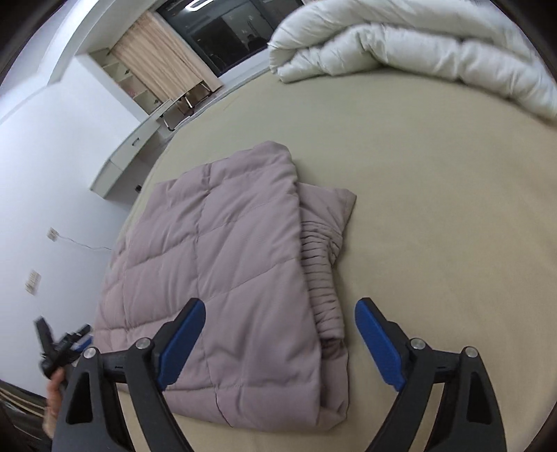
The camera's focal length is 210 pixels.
[request] Looking at this photo, what's the depth of the white desk seen at (126, 152)? Give it in inches. Return JSON.
[reply] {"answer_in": 50.6}
[request] Pixel (433, 100) is how far from the camera? Give it in inches. Return JSON.
[reply] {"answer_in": 9.5}
[request] Do you think pixel (325, 168) or pixel (323, 262) is closer to the camera? Return JSON.
[reply] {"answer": "pixel (323, 262)"}
[request] Find the distance between pixel (403, 157) and the white desk seen at (126, 152). Give it in inches. Return JSON.
[reply] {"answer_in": 72.3}
[request] camera to pixel (394, 210) longer than camera to pixel (403, 157)? Return JSON.
[reply] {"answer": false}
